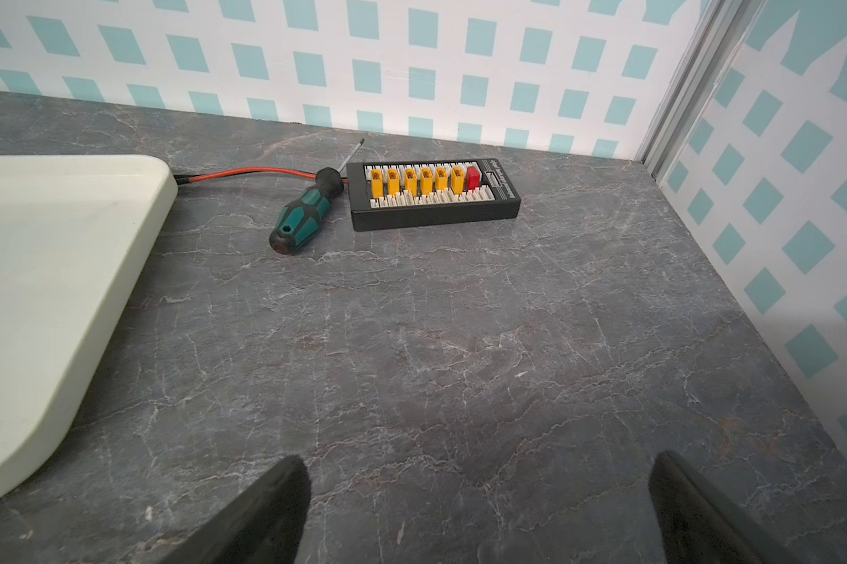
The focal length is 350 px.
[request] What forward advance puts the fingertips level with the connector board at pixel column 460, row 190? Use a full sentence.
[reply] Moving straight along its axis, the tool tip reaches the level of the connector board at pixel column 460, row 190 after 25.5 cm.
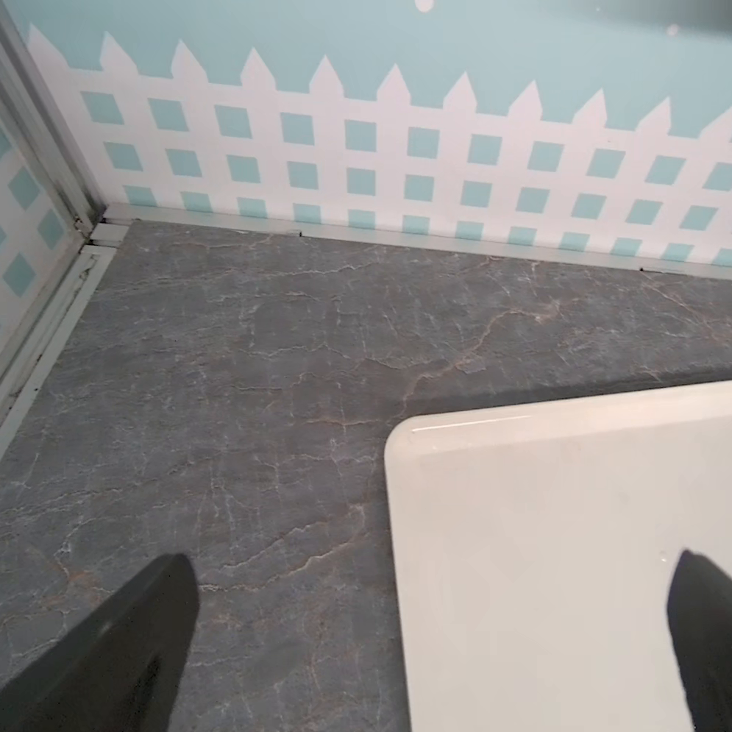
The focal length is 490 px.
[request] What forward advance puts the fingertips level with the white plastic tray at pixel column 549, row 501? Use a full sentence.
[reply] Moving straight along its axis, the tool tip reaches the level of the white plastic tray at pixel column 549, row 501 after 20.6 cm.
